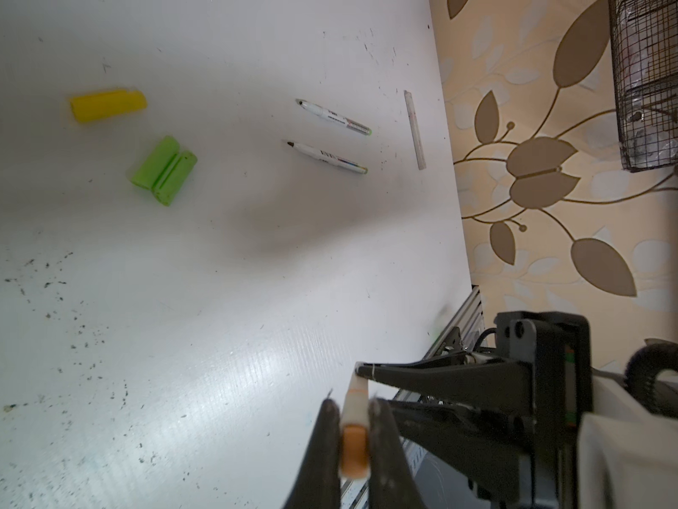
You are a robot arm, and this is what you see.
<question>How far above or below the gripper's pointing line is the yellow cap at <106, 104> in the wrist camera image?</question>
<answer>up: 8.6 centimeters</answer>
<question>what depth is the yellow cap at <106, 104> at</question>
<answer>17.9 centimeters</answer>
<question>how do i move the hand so it points straight at the pale cap at <354, 416>, left/right and up/down</question>
<answer>right: 0.1 centimeters / up: 1.0 centimeters</answer>
<question>For alignment with the yellow cap at <106, 104>, would you move the gripper left or right?</question>
<answer>left</answer>
